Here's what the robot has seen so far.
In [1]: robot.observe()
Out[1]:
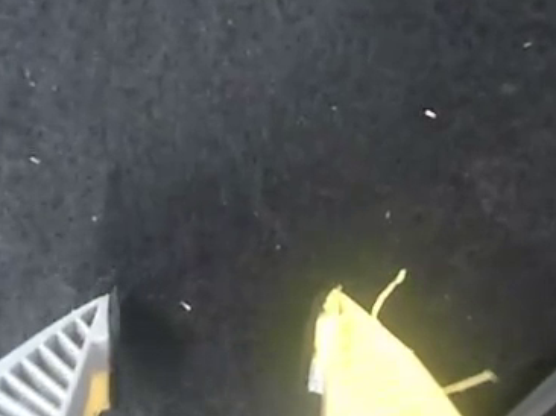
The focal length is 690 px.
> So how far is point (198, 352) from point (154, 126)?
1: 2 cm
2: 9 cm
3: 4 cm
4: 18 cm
3
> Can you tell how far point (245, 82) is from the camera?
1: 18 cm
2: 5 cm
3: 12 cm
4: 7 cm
3
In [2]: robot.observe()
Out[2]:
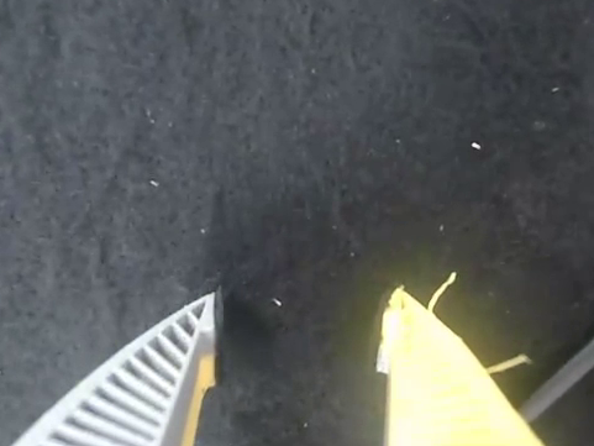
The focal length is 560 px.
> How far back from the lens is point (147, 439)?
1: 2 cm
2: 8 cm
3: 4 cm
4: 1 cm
2
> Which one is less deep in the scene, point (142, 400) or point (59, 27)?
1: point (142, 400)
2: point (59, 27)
1
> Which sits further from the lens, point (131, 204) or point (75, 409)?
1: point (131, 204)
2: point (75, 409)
1
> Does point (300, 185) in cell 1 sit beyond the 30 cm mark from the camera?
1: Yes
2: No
2
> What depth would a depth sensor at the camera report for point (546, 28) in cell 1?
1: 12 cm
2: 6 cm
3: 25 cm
1
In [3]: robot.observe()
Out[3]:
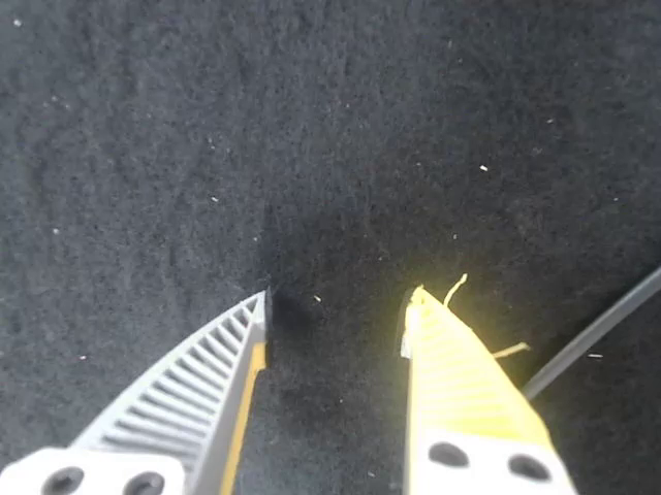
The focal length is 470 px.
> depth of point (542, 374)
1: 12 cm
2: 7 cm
1
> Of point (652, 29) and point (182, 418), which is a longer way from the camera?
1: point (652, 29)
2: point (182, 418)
1
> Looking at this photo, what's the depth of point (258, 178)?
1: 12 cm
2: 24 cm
1
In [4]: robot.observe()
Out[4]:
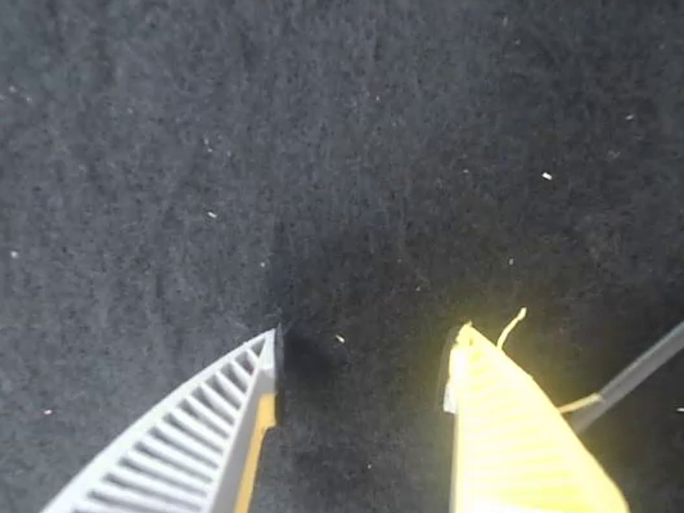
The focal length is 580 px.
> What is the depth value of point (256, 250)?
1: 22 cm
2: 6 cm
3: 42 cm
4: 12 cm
4
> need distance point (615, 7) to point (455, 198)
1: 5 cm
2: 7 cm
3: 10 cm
1
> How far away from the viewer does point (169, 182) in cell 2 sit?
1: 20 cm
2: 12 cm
2
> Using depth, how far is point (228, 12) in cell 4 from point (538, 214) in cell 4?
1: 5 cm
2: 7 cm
2
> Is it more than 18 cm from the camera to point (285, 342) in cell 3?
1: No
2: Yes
1
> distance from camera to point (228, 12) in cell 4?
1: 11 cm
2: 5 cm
1
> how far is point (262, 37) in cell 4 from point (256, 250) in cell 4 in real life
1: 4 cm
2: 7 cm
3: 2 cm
1
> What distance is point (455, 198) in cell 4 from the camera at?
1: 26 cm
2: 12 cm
2
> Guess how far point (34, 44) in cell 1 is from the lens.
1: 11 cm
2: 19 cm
1
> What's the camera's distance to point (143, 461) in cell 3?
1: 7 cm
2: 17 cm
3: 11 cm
1
